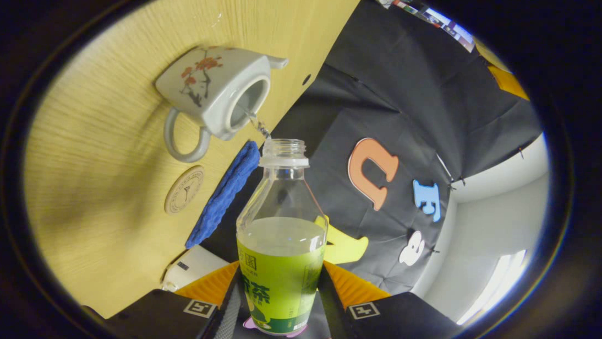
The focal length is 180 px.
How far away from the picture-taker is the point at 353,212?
2.449 ft

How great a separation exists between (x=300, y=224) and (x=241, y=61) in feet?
0.359

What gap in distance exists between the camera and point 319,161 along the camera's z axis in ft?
2.438

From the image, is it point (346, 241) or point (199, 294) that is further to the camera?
point (346, 241)

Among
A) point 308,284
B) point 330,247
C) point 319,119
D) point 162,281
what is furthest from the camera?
point 319,119

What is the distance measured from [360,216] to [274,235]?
2.466ft

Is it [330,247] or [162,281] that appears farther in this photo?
[330,247]

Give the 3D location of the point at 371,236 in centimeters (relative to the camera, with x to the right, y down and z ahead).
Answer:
(34.7, 35.3, 75.1)

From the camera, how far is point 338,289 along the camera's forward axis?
0.082 m

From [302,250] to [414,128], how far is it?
127.4 centimetres

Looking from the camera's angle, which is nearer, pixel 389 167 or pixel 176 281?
pixel 176 281

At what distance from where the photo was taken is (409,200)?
35.44 inches

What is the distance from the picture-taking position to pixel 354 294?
0.075 m

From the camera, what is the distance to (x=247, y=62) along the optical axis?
78 mm

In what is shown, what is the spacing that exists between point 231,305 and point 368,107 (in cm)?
106.5

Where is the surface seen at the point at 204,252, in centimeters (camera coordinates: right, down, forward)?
(-31.5, 30.6, 45.8)

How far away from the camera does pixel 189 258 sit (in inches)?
14.83

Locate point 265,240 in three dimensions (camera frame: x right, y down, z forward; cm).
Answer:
(-1.9, 4.4, 8.8)

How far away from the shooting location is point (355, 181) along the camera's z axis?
0.786 m

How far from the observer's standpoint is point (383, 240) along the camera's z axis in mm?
771

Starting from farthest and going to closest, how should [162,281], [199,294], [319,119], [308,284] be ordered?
1. [319,119]
2. [162,281]
3. [308,284]
4. [199,294]

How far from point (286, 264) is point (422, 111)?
117.4 cm

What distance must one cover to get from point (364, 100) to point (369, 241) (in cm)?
85.1
